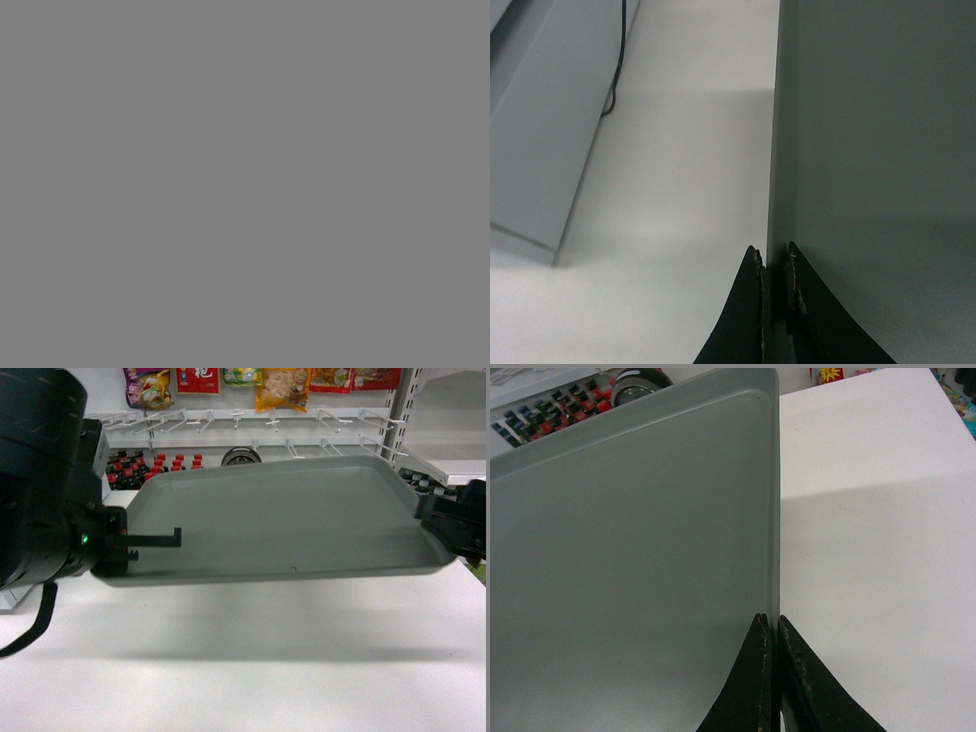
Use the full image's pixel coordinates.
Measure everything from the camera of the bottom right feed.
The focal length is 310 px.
Comparing the tray seen at (642,558) with point (869,645), the object at greater depth is point (869,645).
Comparing point (701,607) with point (898,475), the nearer to the camera is point (701,607).
Measured from the camera, point (550,545) is 18 cm away.
From where the picture was taken, point (844,469) is about 37 cm away.
Of point (518,524) and point (569,662), the one sitting further away is point (518,524).
